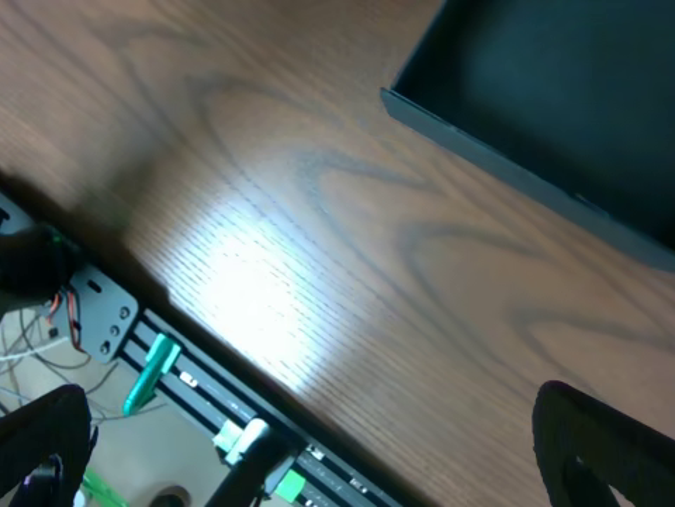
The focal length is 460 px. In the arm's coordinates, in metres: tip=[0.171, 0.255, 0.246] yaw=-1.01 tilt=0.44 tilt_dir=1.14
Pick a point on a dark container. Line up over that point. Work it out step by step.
Dark container: at (588, 96)
Spot straight below the gripper: (393, 277)
Gap right in the picture ≈ 0.126 m
Gap up in the picture ≈ 0.126 m
Picture right, in the arm's axes = (cos(yaw), sin(yaw)) = (cos(-1.01), sin(-1.01)) = (0.532, -0.847)
Picture up, in the arm's axes = (-sin(yaw), cos(yaw)) = (0.847, 0.532)
Move = gap right · picture right + gap up · picture up = 0.126 · (0.532, -0.847) + 0.126 · (0.847, 0.532) = (0.174, -0.040) m
Target = tip + move = (0.171, 0.255) + (0.174, -0.040) = (0.345, 0.215) m
Distance to move = √(0.174² + (-0.040)²) = 0.179 m
Lined up already (within 0.02 m)? 0.179 ≥ 0.02, so no
